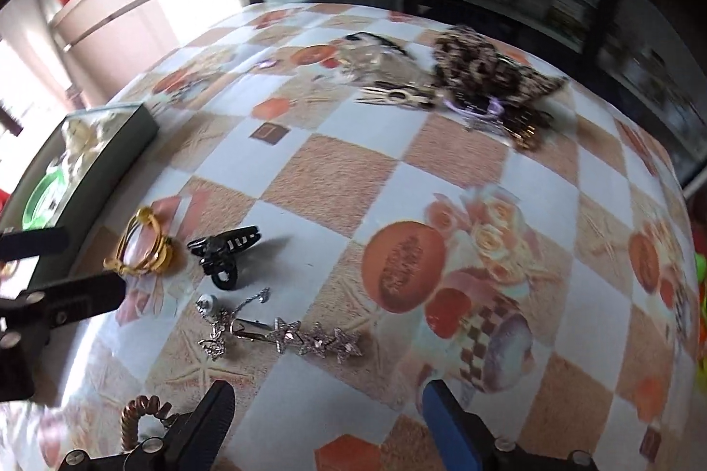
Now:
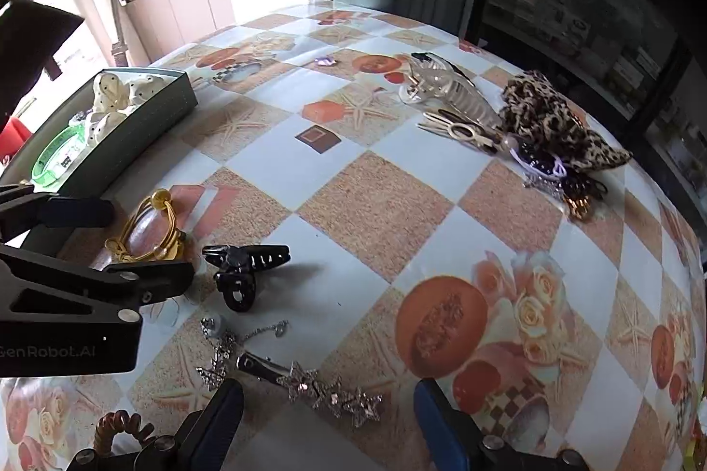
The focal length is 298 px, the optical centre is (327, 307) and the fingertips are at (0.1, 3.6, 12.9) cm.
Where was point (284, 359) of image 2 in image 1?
[270, 319]
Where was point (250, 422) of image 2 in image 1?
[251, 382]
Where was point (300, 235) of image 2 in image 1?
[267, 216]
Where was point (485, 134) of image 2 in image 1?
[419, 93]
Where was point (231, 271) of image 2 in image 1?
[213, 256]
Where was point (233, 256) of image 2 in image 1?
[213, 244]
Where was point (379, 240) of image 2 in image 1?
[334, 204]
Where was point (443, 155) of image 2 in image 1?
[383, 120]
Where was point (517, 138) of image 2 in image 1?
[451, 90]
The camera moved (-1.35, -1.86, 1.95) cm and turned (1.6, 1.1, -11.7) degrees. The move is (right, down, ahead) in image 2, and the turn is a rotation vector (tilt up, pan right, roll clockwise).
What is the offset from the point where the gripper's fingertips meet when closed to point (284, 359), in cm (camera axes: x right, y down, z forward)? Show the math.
Same point in image 1: (270, 319)
Lens distortion: small
With the camera's turn undone = (270, 319) rotated by (-1.6, -1.1, 11.7) degrees = (262, 315)
Parallax in y = 315 - 359 = -44 px
Pixels from centre = 315 - 307 = 8 px
Depth = (focal length * move down - pixels from centre * move ahead) / parallax = (298 * (-1.86) - 8 * 1.95) / (-44) = (-554.28 - 15.6) / (-44) = -569.88 / (-44) = 13.0 cm
Right of the camera = (x - centre x) * depth / focal length = (284 - 327) * 13.0 / 298 = -1.9 cm
Down from the camera = (y - centre y) * depth / focal length = (359 - 307) * 13.0 / 298 = 2.3 cm
Offset = (right, down, depth) - fingertips = (-1.9, 2.3, 13.0) - (0.1, 3.6, 12.9) = (-2.0, -1.3, 0.1) cm
Between the fingers? maybe
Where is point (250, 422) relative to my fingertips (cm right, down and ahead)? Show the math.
Same point in image 1: (251, 382)
Lens distortion: too large to triangulate
Depth: about 12.1 cm
Right of the camera: about -3.4 cm
Down from the camera: about 5.0 cm
Offset = (right, down, depth) - fingertips = (-3.4, 5.0, 12.1) - (0.1, 3.6, 12.9) = (-3.5, 1.4, -0.8) cm
Between the fingers? maybe
